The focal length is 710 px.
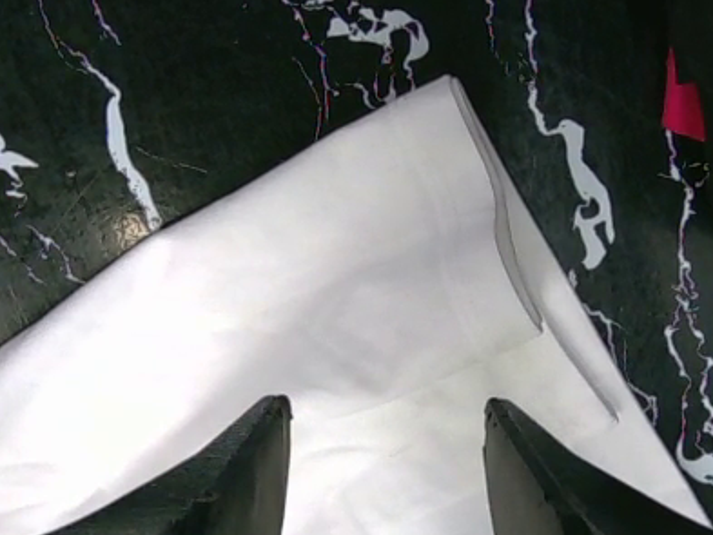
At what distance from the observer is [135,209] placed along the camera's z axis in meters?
0.245

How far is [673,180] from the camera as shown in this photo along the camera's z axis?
0.773 ft

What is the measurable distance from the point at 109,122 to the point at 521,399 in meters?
0.171

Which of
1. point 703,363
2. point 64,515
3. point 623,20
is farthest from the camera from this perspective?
point 64,515

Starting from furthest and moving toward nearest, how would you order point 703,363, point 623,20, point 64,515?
point 64,515, point 703,363, point 623,20

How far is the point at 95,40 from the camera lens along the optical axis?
0.228 m

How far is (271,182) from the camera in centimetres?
23.4

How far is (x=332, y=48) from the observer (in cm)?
22.6

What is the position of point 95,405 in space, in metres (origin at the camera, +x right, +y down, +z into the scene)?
(-0.096, 0.051, 0.261)

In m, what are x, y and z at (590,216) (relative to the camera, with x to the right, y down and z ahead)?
(0.080, -0.017, 0.240)

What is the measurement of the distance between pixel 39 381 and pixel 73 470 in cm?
4.0

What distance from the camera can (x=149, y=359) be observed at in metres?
0.255

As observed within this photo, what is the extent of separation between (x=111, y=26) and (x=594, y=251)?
0.172 m

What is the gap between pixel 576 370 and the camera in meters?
0.255

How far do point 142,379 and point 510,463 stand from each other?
175 mm

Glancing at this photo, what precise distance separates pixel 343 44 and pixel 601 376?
0.147 m

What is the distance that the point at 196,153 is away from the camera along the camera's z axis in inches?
9.37

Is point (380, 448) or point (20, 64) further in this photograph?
point (380, 448)

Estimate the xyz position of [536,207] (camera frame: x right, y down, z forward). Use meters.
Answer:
(0.061, -0.020, 0.240)

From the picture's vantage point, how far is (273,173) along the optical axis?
23.4 cm

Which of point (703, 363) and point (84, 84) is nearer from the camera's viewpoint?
point (84, 84)

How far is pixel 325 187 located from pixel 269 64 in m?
0.042

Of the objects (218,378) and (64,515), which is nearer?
(218,378)
